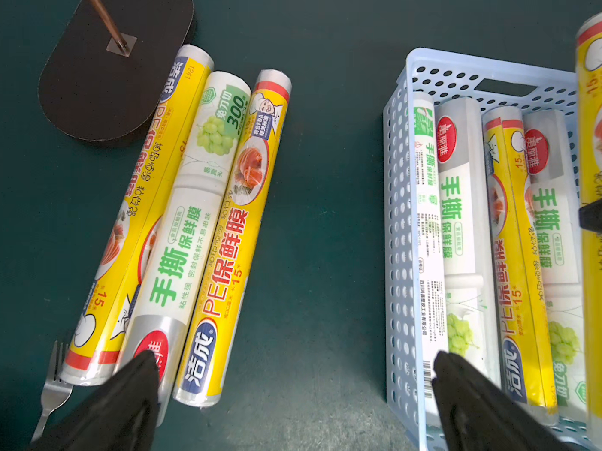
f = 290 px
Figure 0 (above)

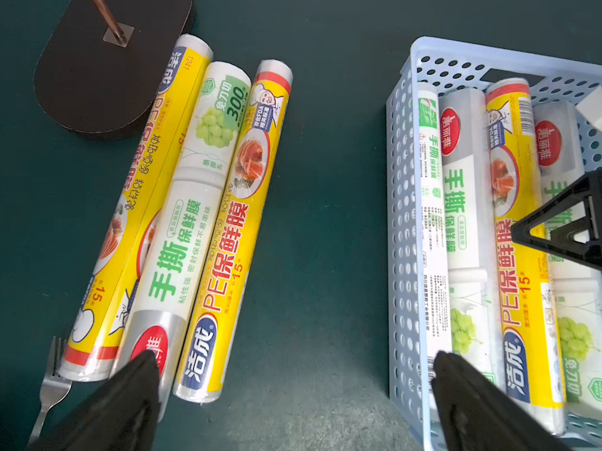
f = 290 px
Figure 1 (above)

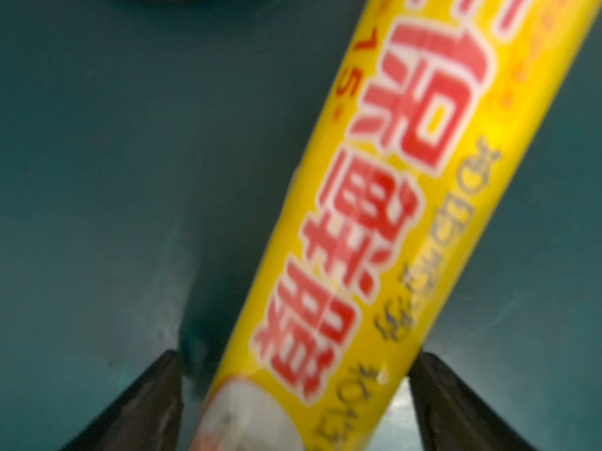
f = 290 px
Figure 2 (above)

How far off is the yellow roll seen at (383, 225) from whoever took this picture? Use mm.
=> 56 mm.
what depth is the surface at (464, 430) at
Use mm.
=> 71 mm.
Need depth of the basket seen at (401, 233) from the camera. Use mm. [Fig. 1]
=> 281 mm.
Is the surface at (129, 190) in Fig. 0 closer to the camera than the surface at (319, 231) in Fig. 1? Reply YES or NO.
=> YES.
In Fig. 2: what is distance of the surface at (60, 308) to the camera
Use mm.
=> 98 mm.
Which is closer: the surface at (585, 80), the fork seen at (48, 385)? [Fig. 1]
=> The fork seen at (48, 385).
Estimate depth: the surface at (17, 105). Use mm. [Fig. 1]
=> 296 mm.
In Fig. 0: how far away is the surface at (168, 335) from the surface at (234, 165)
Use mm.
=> 153 mm.
